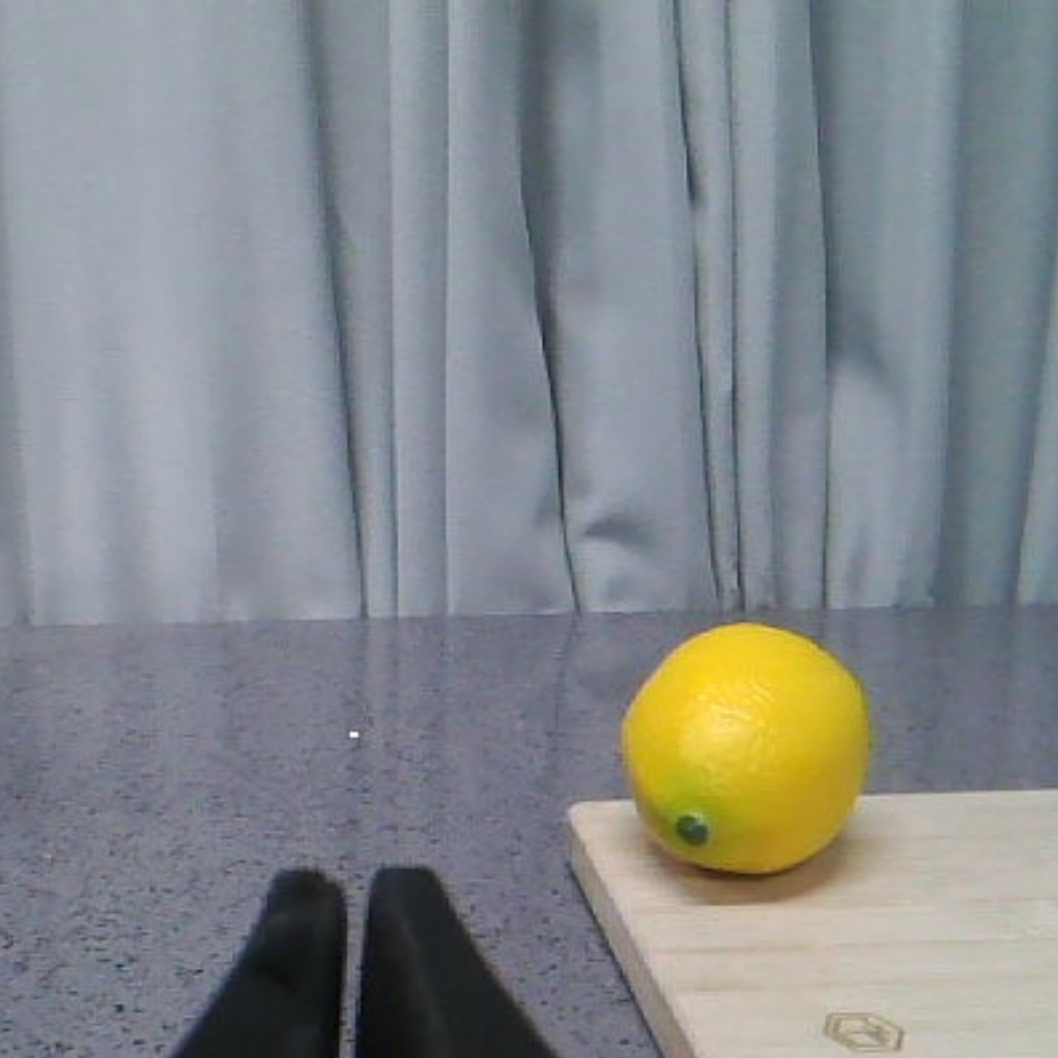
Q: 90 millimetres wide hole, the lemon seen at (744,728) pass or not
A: Yep
